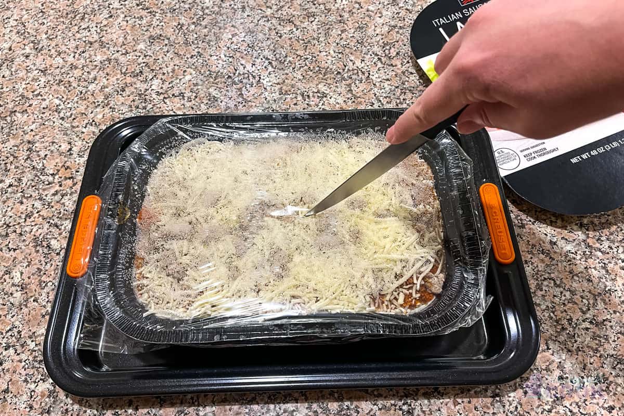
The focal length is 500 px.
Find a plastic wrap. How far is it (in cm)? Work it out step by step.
Location: (280, 321)
Endpoints: (96, 239), (486, 249)
Size in the image = sqrt((486 - 96)**2 + (249 - 239)**2) = 390 px
Physical size ~ 24.5 cm
Distance = focal length * physical size / size in the image = 500 * 24.5 / 390 = 31.4 cm
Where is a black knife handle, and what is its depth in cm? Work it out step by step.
Location: (442, 125)
Endpoints: (425, 137), (465, 108)
Size in the image = sqrt((465 - 425)**2 + (137 - 108)**2) = 49 px
Physical size ~ 2.7 cm
Distance = focal length * physical size / size in the image = 500 * 2.7 / 49 = 27.6 cm
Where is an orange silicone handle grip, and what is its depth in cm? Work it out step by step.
Location: (83, 236)
Endpoints: (74, 277), (93, 195)
Size in the image = sqrt((93 - 74)**2 + (277 - 195)**2) = 84 px
Physical size ~ 5.5 cm
Distance = focal length * physical size / size in the image = 500 * 5.5 / 84 = 32.7 cm
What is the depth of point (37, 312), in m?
0.329
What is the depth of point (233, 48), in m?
0.453
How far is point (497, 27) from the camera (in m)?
0.208
